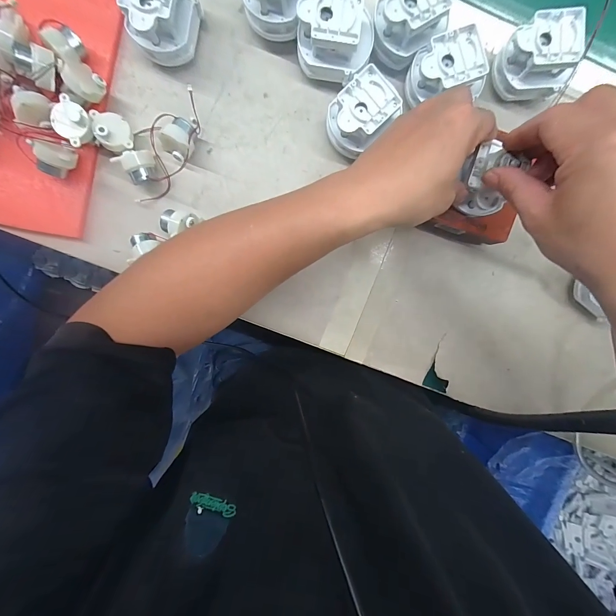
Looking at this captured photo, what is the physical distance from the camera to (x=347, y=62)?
10.69 inches

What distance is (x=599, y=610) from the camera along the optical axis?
0.175 metres

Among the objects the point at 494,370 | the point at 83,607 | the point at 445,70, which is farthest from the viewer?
the point at 494,370

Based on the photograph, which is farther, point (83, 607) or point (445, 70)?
point (445, 70)

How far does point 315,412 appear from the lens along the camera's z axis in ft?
0.888

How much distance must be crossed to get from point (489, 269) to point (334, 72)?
25.8cm

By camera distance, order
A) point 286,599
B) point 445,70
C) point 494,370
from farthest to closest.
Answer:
point 494,370 → point 445,70 → point 286,599

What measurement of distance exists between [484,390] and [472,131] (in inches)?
10.65

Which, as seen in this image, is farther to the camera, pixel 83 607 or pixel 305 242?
pixel 305 242

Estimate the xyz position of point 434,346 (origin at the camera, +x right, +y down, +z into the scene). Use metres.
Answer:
(0.143, 0.044, 0.328)

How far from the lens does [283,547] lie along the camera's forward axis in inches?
6.53

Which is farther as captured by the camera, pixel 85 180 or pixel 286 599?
pixel 85 180

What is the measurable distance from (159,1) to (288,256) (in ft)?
0.815

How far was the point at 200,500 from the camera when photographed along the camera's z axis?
0.565 feet

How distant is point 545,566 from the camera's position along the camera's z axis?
0.189 m

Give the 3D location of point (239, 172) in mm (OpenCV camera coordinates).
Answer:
(-71, -142, 302)

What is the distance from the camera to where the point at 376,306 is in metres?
0.321

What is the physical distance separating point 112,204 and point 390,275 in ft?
0.984

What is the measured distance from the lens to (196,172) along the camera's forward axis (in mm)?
299

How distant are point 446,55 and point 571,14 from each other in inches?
4.37

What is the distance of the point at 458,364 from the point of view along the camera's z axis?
1.081 ft

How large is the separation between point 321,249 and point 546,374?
1.054 ft

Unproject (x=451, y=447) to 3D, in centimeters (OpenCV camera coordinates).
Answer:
(12.2, 11.8, 24.6)
